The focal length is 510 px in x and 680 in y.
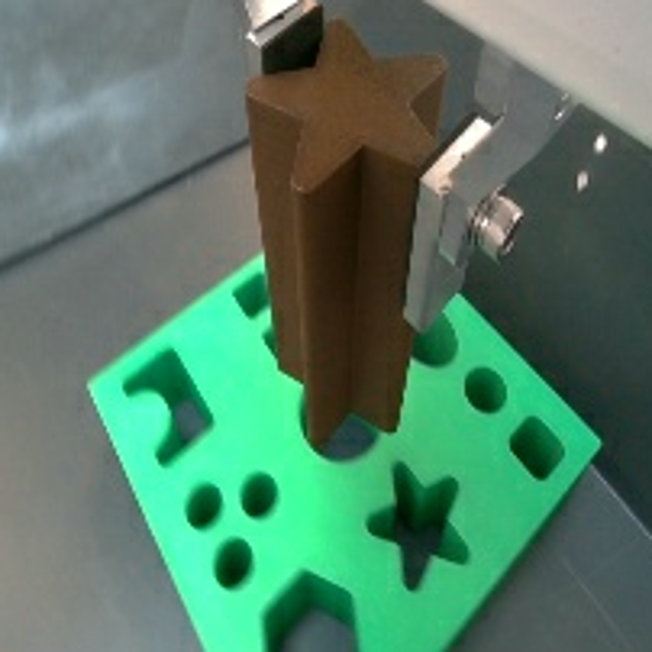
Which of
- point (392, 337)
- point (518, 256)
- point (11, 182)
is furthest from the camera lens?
point (11, 182)

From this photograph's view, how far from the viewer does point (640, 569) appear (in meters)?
0.306

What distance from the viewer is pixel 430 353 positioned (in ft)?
1.224

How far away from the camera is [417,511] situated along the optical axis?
11.91 inches

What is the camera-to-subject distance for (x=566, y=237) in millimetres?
328

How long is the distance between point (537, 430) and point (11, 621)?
1.098 ft

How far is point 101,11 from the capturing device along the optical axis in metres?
0.470

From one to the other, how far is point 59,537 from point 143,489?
0.087m

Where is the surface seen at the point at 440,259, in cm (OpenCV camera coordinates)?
(2.7, -1.2, 12.0)

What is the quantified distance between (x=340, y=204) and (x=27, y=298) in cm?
40.3

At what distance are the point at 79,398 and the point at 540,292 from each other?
1.127 feet

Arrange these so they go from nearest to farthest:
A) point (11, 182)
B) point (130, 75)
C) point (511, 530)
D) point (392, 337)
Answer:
point (392, 337) < point (511, 530) < point (11, 182) < point (130, 75)

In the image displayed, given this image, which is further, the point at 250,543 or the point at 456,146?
the point at 250,543

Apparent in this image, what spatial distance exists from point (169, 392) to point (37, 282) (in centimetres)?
17.3

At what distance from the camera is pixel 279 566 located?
266 mm

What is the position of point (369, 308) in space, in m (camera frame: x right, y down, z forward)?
(0.013, -0.004, 0.147)

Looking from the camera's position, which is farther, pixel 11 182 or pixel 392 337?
pixel 11 182

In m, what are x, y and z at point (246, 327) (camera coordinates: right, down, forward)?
(-0.054, 0.001, 0.344)

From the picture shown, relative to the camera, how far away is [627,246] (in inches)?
11.68

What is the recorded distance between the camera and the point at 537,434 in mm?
311

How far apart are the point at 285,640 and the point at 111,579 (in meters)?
0.115

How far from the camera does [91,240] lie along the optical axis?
18.16 inches

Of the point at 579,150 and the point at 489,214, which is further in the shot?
the point at 579,150
